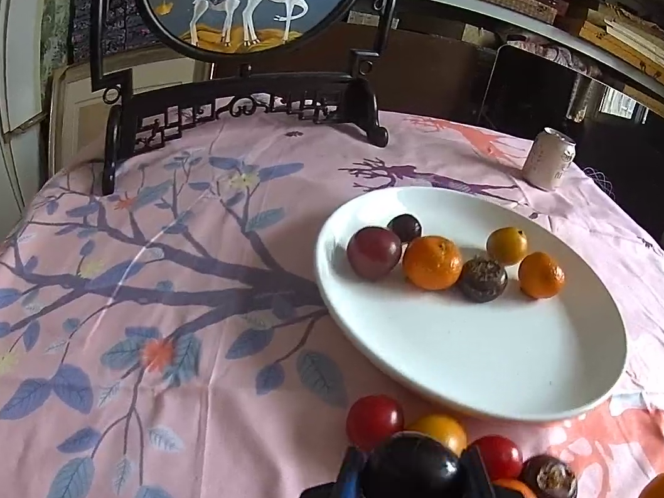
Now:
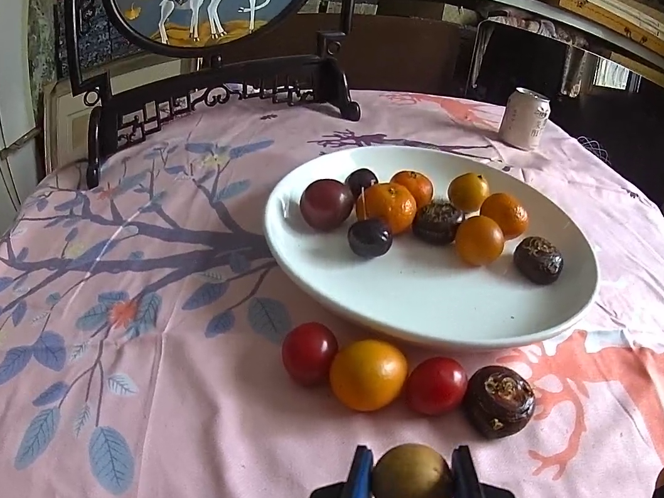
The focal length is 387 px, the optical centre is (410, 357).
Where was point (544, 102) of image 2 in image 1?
[570, 145]
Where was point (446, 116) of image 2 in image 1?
[470, 148]
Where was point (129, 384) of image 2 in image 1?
[174, 439]
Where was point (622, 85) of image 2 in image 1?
[628, 114]
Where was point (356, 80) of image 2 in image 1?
[371, 94]
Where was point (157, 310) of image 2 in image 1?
[198, 356]
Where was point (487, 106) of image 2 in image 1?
[507, 138]
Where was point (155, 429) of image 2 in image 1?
[210, 492]
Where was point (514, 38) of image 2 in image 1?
[530, 64]
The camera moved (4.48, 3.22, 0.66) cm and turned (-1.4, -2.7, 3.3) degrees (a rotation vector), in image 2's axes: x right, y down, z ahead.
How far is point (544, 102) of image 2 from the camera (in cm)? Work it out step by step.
In image 1: (570, 145)
Lens distortion: too large to triangulate
Depth by eye ≈ 44.5 cm
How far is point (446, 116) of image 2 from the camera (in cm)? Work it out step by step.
In image 1: (470, 148)
Lens distortion: too large to triangulate
Depth by eye ≈ 54.5 cm
